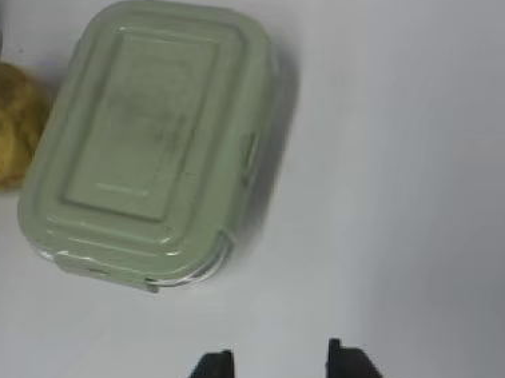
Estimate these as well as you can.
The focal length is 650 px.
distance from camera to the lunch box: 31.0cm
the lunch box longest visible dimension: 14.7cm
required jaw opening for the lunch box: 10.5cm
